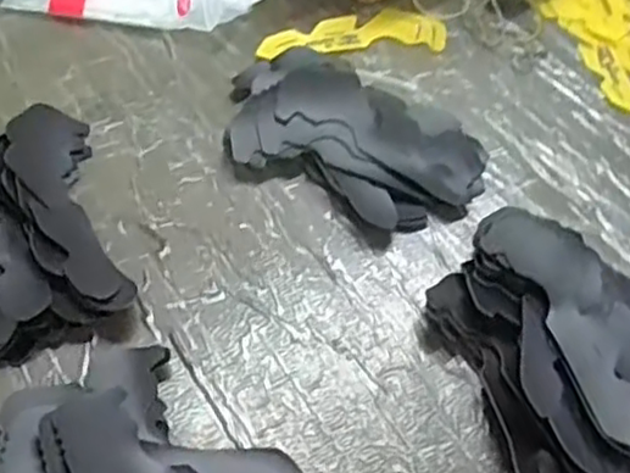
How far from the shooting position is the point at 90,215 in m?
0.50

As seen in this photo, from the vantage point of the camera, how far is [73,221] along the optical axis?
48.2 centimetres

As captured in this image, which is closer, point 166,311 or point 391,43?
point 166,311

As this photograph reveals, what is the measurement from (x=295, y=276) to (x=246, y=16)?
0.784 ft

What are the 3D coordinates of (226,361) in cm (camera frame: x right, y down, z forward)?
(-5.0, 7.0, 44.6)

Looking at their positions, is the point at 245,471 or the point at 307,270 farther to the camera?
the point at 307,270

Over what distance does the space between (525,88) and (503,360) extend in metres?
0.24

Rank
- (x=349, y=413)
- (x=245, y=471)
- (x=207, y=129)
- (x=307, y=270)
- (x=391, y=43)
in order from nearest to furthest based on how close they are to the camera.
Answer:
(x=245, y=471) < (x=349, y=413) < (x=307, y=270) < (x=207, y=129) < (x=391, y=43)

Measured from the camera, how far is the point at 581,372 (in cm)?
42.8

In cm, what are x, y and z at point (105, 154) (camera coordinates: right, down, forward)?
(-13.9, -5.5, 52.9)

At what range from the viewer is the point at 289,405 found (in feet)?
1.42

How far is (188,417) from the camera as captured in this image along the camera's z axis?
422 mm

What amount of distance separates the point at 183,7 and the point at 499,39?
24.3 cm

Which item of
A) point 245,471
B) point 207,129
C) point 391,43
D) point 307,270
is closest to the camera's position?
point 245,471

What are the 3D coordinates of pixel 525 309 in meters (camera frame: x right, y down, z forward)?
(0.119, 0.041, 0.450)

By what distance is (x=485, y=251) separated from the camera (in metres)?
0.47

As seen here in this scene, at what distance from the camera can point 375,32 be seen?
1.993ft

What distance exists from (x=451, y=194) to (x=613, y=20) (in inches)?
9.17

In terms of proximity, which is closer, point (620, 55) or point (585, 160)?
point (585, 160)

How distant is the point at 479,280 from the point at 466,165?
10.0 cm

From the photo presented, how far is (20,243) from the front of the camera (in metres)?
0.46

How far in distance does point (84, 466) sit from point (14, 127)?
0.24 m

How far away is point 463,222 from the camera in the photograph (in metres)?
0.51
